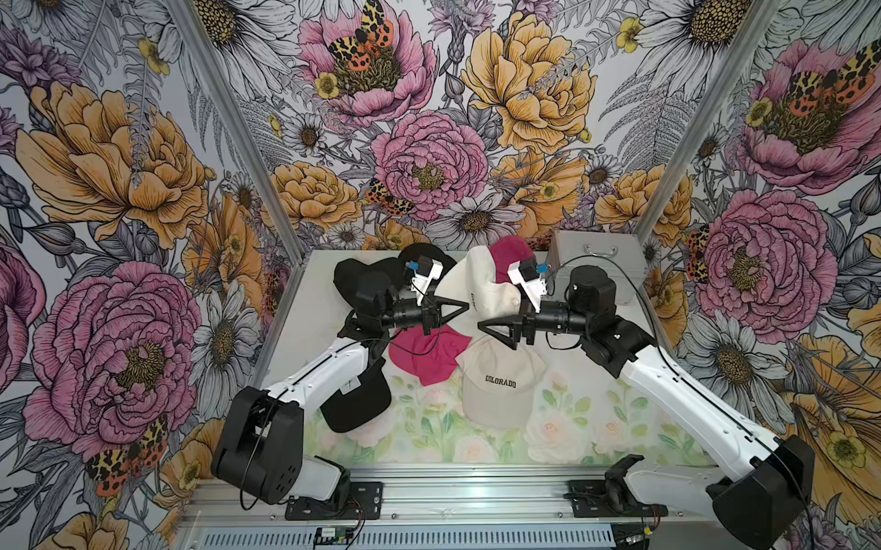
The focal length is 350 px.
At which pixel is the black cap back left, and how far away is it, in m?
(346, 274), 1.123 m
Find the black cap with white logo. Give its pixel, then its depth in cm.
(362, 398), 88.6 cm
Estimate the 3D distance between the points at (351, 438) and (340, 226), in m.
0.680
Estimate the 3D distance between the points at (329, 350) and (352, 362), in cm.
4.2
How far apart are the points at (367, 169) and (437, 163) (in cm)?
20.4
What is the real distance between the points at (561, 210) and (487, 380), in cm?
61.5
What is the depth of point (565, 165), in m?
1.016
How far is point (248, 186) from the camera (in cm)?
98.3
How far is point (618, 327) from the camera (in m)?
0.559
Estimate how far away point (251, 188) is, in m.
0.999
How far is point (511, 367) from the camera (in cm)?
86.9
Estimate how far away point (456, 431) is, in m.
0.858
